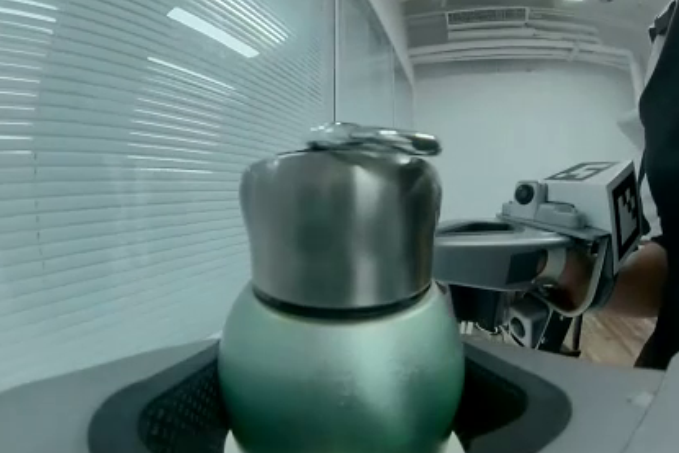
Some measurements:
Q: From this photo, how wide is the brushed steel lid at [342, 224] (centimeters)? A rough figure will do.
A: 6cm.
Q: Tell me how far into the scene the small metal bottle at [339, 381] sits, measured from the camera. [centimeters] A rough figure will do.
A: 7cm.
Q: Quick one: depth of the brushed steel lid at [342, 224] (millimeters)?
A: 68mm.
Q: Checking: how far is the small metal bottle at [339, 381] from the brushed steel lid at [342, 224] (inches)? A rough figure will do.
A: 2in.
